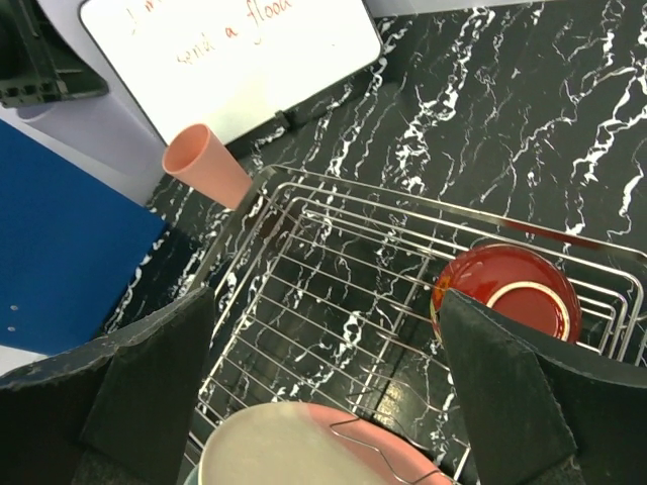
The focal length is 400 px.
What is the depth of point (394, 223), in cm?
49.9
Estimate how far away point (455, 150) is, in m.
0.506
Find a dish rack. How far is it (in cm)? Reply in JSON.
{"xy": [325, 265], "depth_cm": 52.0}
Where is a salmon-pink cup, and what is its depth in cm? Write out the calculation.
Pixel: (203, 166)
Endpoints: (173, 141), (249, 186)
Span in the image = √((249 - 173)² + (186 - 141)²) = 88 px
Real span ≈ 13.0 cm
Distance = focal length · real span / span in the image = 400 · 13.0 / 88 = 59.1 cm
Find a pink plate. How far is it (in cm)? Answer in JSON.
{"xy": [286, 444], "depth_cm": 31.9}
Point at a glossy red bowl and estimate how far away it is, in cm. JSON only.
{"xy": [506, 277], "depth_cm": 29.4}
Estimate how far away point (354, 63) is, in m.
0.621
